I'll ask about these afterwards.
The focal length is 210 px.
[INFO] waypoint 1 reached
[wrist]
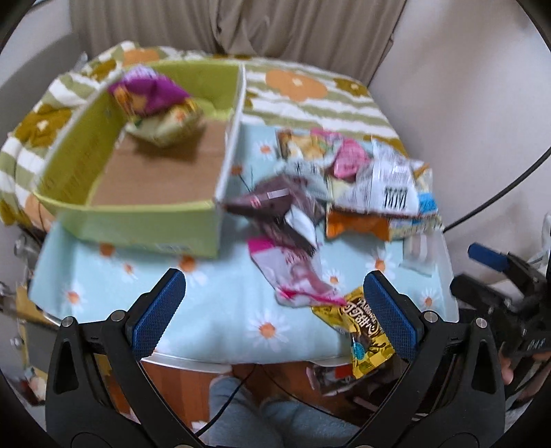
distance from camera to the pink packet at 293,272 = 23 centimeters
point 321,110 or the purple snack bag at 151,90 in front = The purple snack bag at 151,90
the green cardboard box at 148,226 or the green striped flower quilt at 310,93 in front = The green cardboard box
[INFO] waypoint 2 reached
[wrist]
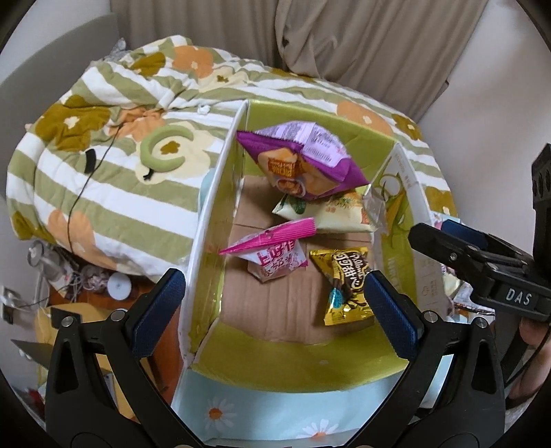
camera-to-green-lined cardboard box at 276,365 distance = 15 centimeters
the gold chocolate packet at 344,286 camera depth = 23 centimeters
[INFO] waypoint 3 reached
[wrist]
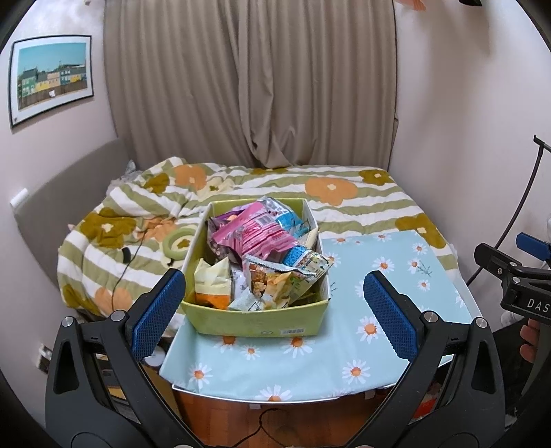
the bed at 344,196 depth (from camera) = 110 centimeters
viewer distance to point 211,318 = 31 centimeters
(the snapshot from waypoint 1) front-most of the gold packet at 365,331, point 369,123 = The gold packet at 365,331
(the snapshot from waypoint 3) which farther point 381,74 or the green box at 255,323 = Point 381,74
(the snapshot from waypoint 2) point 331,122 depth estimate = 28 centimeters
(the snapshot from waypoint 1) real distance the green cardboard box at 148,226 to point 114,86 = 27 centimeters
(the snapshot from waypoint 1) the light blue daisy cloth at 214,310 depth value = 23 centimeters
